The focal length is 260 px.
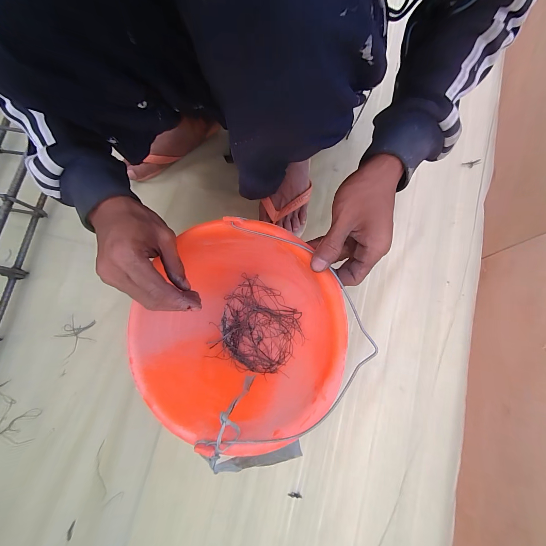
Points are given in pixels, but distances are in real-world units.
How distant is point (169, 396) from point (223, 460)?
3.58 inches

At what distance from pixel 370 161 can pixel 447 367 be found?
1.245ft

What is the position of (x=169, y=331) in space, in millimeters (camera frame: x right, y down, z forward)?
(-137, 78, 341)

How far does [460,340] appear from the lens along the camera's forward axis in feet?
1.417

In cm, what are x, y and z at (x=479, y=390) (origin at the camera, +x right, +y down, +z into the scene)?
(40.8, 23.3, 50.9)

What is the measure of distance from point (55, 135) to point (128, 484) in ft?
1.623

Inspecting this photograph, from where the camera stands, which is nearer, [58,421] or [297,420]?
[297,420]

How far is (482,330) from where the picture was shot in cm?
53.0

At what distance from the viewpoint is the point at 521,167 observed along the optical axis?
1.681 feet

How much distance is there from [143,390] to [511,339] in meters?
0.612

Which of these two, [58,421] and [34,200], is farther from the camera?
[34,200]

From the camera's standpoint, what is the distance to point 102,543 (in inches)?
15.24

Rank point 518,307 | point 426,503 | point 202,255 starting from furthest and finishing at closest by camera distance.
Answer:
1. point 518,307
2. point 426,503
3. point 202,255

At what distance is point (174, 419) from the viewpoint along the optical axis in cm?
27.1

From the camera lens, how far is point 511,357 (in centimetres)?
46.3

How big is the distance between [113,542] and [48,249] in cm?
51.0

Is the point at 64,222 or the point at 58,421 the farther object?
the point at 64,222

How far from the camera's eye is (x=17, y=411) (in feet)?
1.438

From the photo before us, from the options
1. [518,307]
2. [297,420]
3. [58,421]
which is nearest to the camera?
[297,420]

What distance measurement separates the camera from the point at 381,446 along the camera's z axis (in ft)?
1.340

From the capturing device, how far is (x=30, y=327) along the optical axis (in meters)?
0.469

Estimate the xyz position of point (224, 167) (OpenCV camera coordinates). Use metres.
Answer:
(-0.100, -0.216, 0.526)

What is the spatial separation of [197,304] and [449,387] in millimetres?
432
